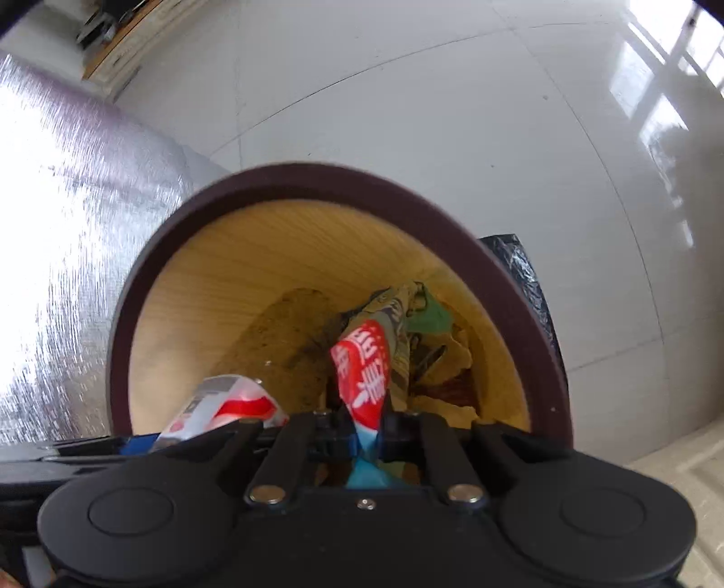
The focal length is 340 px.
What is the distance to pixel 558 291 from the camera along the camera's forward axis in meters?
0.53

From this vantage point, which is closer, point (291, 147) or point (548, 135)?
point (548, 135)

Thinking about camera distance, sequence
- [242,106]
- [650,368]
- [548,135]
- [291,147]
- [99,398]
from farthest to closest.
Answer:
[242,106]
[291,147]
[548,135]
[650,368]
[99,398]

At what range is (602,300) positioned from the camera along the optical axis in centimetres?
50.0

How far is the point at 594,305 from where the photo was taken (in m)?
0.51

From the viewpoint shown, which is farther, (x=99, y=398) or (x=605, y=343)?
(x=605, y=343)

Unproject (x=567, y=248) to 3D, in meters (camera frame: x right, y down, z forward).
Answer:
(0.354, -0.117, 0.524)

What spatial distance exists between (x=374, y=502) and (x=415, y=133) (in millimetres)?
701

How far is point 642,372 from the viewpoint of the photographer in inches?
18.32

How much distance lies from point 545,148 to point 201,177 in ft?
1.97

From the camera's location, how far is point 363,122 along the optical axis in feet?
2.16

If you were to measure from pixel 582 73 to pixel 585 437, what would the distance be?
30.45 inches

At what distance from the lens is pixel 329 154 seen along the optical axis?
2.231 feet

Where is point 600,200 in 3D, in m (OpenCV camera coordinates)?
(0.434, -0.214, 0.500)

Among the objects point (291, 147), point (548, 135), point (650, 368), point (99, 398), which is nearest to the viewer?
point (99, 398)

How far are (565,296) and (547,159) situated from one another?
10.45 inches

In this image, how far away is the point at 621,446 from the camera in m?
0.47

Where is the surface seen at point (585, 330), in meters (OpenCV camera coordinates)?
(0.382, 0.030, 0.509)

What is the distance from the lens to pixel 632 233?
0.48 meters

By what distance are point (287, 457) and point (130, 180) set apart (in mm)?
328

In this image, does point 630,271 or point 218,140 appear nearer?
point 630,271

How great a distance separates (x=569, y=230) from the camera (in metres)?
0.52
